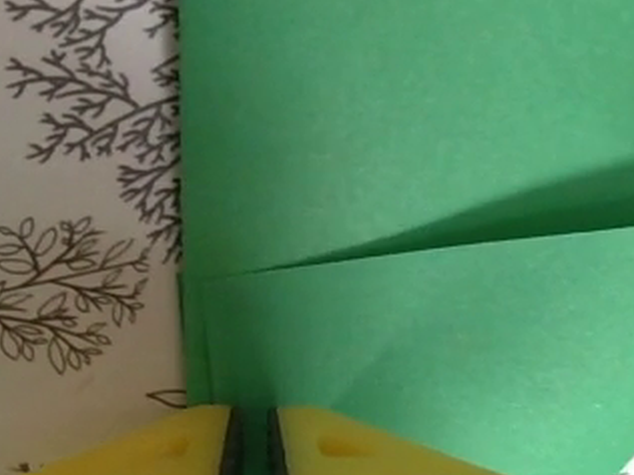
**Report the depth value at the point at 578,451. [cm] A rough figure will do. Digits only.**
13

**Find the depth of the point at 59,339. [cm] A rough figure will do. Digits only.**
8

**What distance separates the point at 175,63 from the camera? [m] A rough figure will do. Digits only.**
0.08

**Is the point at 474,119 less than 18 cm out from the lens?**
yes

